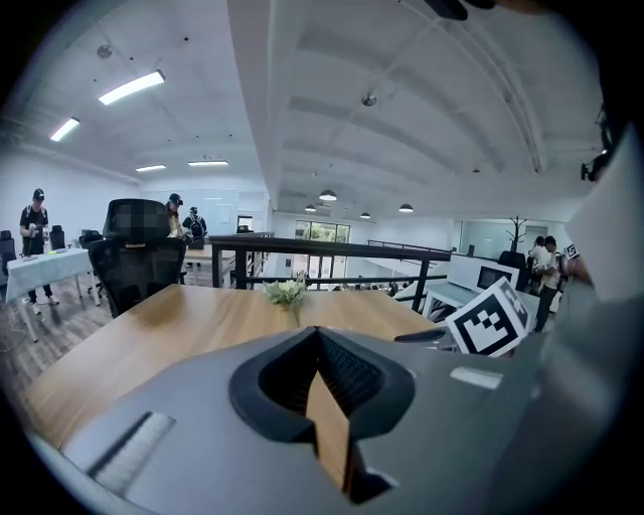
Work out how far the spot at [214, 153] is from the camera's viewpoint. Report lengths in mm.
~3736 mm
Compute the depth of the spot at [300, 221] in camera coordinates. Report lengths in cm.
~666.3 cm
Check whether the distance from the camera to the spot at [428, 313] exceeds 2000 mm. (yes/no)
No
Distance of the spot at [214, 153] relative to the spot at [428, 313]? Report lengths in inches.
~248.0 in
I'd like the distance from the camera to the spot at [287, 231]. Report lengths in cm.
~659.7 cm
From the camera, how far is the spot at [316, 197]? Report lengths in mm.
~6492 mm
